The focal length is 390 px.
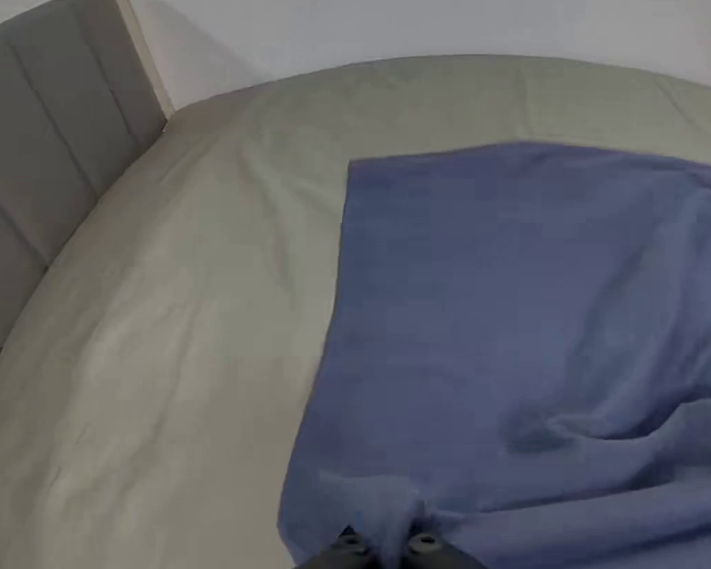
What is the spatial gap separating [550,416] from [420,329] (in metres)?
0.097

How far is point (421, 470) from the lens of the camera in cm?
18.1

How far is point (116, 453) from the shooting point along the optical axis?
0.228m

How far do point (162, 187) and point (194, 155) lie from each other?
8.3 cm

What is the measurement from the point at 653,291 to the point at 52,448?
0.477m

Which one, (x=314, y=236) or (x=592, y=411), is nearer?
(x=592, y=411)

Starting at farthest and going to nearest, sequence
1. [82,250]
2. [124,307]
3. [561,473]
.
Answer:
[82,250], [124,307], [561,473]

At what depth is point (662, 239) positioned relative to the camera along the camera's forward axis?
10.12 inches

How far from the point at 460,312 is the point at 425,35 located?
2.243 ft

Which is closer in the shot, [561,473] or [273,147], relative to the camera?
[561,473]

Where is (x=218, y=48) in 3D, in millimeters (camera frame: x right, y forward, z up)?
(-292, 724, 509)

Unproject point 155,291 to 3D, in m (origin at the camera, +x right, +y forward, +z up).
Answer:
(-0.185, 0.338, -0.001)

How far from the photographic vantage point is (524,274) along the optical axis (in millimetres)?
261

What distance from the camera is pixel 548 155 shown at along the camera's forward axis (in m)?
0.369

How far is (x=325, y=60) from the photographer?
29.32 inches

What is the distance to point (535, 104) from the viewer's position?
48.0 centimetres

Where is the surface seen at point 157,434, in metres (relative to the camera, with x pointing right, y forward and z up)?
(-0.137, 0.233, -0.096)

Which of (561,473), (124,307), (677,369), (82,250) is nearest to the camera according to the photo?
(561,473)

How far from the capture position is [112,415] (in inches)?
9.89

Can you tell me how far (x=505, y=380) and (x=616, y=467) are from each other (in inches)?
3.17

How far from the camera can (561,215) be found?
0.977ft

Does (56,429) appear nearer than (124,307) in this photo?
Yes

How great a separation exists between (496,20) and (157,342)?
0.796 m
